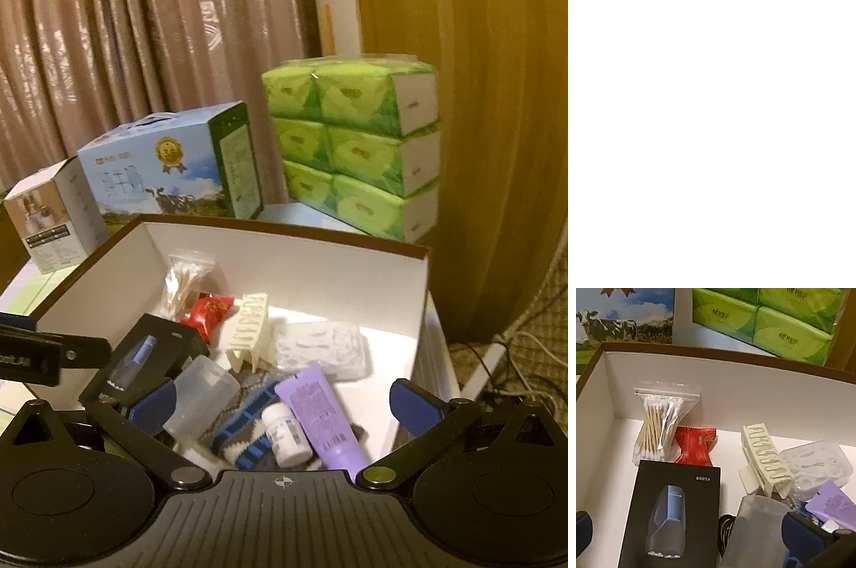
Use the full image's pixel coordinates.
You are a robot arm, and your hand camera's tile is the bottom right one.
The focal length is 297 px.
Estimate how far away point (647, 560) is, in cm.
22.3
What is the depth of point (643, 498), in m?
0.259
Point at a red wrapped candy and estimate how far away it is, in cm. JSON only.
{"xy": [695, 445], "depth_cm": 32.0}
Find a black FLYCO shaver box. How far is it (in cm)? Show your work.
Location: (672, 528)
Edges: (626, 524), (717, 534)
Apparent size = √((717 - 626)² + (534 - 524)²) = 92 px
Actual size ≈ 7.7 cm
Distance from the camera = focal length × actual size / apparent size = 297 × 7.7 / 92 = 24.9 cm
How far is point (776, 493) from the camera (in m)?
0.276
